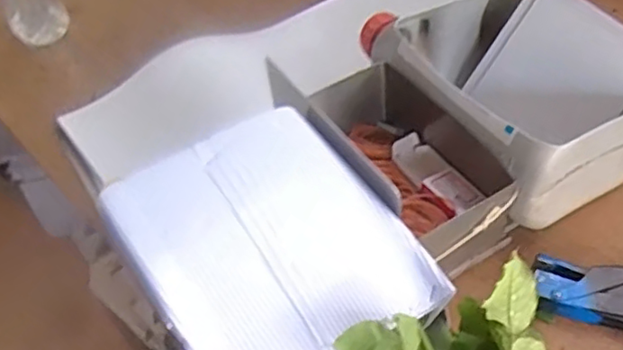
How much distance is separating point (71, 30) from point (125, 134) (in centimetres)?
18.4

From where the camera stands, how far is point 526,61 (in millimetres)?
662

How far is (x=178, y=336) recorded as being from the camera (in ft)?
1.356

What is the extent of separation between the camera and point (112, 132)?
835 millimetres

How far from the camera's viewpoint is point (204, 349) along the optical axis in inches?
16.22

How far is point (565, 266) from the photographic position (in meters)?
0.548

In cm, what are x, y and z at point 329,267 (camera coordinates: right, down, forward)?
(1.3, 6.6, 44.2)

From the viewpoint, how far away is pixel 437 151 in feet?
2.107

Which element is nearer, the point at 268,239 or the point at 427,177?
the point at 268,239

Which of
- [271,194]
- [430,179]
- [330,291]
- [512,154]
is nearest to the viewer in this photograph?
[330,291]

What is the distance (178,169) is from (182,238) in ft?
0.200

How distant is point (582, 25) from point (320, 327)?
0.418 metres

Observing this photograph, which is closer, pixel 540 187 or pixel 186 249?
pixel 186 249

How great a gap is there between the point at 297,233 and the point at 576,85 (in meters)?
0.348

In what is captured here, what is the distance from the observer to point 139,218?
463 millimetres

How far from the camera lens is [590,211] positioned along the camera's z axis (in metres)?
0.604

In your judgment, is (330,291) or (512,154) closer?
(330,291)

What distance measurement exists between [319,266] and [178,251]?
3.70 inches

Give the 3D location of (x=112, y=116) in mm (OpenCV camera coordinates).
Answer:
(-233, -66, 826)

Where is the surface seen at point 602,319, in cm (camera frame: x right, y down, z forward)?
(26.0, 12.9, 52.1)

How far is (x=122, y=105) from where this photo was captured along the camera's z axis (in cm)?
82.8

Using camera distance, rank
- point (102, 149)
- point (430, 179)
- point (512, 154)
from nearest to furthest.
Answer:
point (512, 154), point (430, 179), point (102, 149)

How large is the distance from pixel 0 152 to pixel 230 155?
3.340 ft
